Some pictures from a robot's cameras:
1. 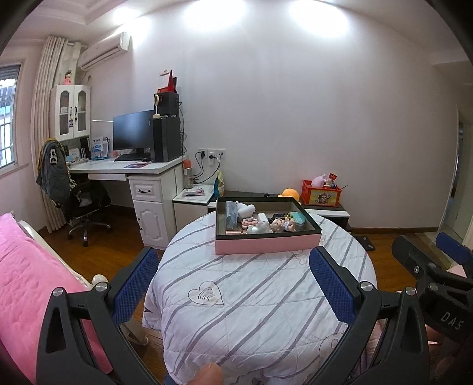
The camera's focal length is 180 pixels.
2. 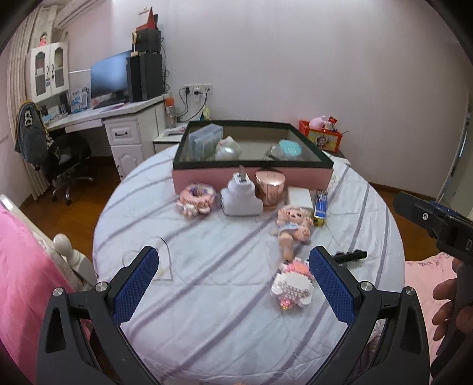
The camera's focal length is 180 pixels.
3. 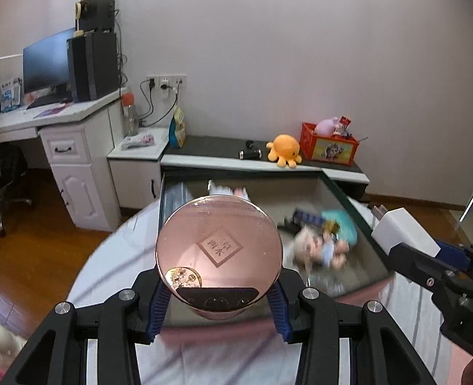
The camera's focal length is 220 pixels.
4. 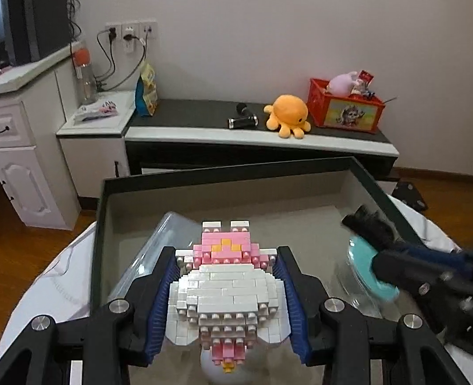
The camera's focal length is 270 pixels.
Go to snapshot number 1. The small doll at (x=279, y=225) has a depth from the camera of 20 inches.
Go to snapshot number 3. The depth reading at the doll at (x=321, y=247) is 10 inches.
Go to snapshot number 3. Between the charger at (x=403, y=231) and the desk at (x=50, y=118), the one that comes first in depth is the charger.
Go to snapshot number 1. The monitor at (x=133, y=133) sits 61 inches from the camera.
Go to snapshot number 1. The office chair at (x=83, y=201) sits 53 inches from the camera.
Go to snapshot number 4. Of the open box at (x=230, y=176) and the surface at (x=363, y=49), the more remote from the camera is the surface at (x=363, y=49).
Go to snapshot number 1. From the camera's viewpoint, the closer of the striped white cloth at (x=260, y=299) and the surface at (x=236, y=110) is the striped white cloth at (x=260, y=299).
